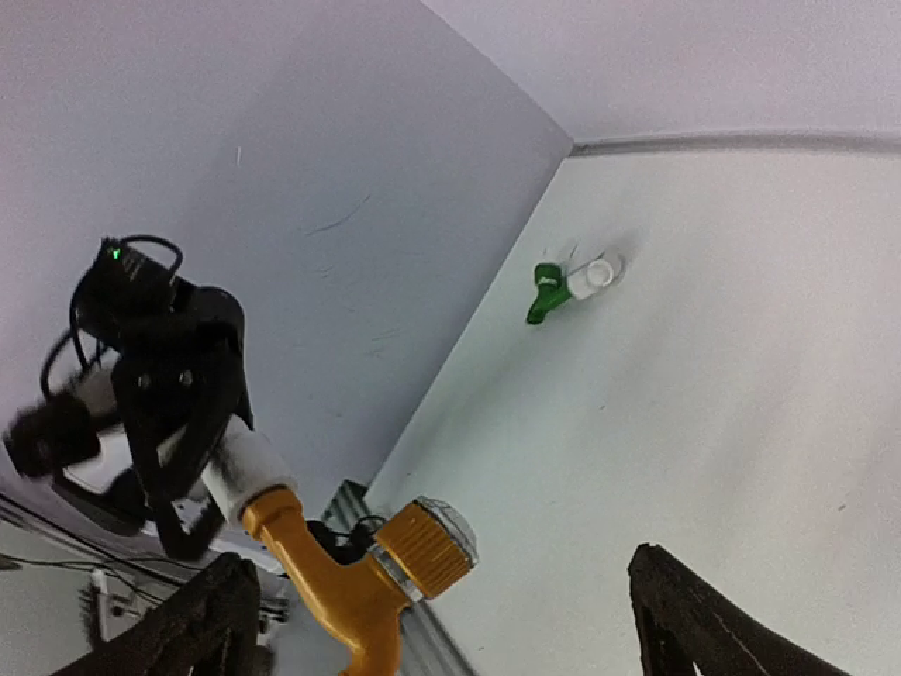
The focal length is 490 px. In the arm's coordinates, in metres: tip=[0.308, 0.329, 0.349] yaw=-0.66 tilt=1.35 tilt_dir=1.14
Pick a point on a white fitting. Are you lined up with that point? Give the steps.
White fitting: pixel (245, 468)
Where the gripper would land, going straight down: (769, 630)
Error right in the image ≈ -0.114 m
Error up in the image ≈ 0.069 m
Image right, in the arm's axes = (cos(yaw), sin(yaw)) = (cos(-0.66), sin(-0.66)) = (0.790, -0.613)
Image up, in the arm's axes = (-sin(yaw), cos(yaw)) = (0.613, 0.790)
Move = error right * image right + error up * image up = -0.114 * (0.790, -0.613) + 0.069 * (0.613, 0.790) = (-0.048, 0.124) m
New position = tip + move = (0.308, 0.329) + (-0.048, 0.124) = (0.260, 0.453) m
Length of the move = sqrt((-0.048)^2 + 0.124^2) = 0.133 m
Lined up (within 0.02 m)? 0.133 >= 0.02, so no
